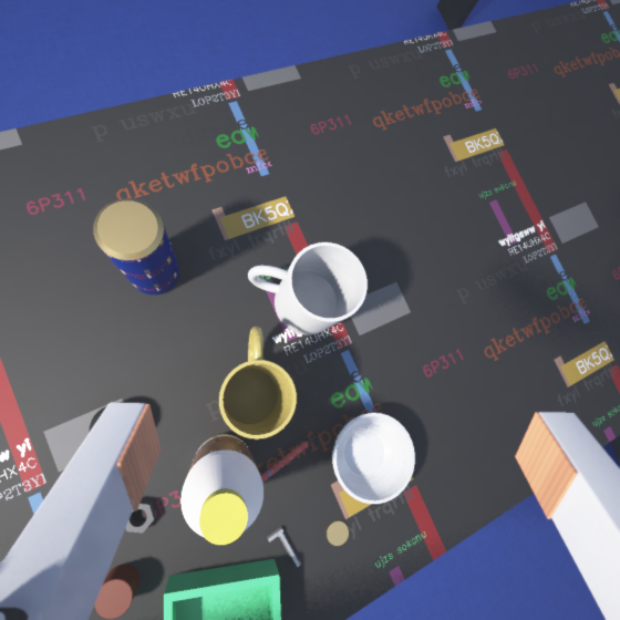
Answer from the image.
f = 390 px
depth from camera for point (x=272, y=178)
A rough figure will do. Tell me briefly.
I'd say 50 centimeters.
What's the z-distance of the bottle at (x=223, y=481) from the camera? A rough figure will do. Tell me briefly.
Looks like 28 centimeters.
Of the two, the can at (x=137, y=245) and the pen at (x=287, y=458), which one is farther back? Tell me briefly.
It would be the pen.
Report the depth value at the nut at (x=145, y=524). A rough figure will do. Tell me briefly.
38 centimeters.
